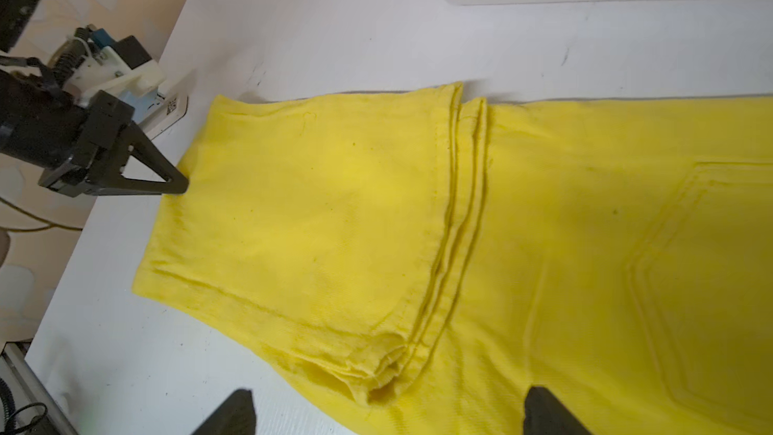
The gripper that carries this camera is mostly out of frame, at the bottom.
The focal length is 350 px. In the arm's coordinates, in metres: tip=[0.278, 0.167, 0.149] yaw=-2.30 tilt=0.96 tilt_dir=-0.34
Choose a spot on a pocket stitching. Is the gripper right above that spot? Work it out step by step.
Pocket stitching: pixel (662, 229)
Going straight down, the gripper lands at: (489, 393)
Error right in the picture ~ 0.098 m
Error up in the picture ~ 0.078 m
Picture right, in the arm's axes = (cos(yaw), sin(yaw)) = (cos(-2.30), sin(-2.30)) = (-0.666, -0.746)
Picture up, in the arm's axes = (-sin(yaw), cos(yaw)) = (0.746, -0.666)
Move = error right * picture right + error up * picture up = 0.098 * (-0.666, -0.746) + 0.078 * (0.746, -0.666) = (-0.007, -0.125) m
Goal = tip + move = (0.278, 0.167) + (-0.007, -0.125) = (0.271, 0.042) m
Distance to move = sqrt((-0.007)**2 + (-0.125)**2) = 0.125 m
Lined up (within 0.02 m)? 0.125 >= 0.02, so no
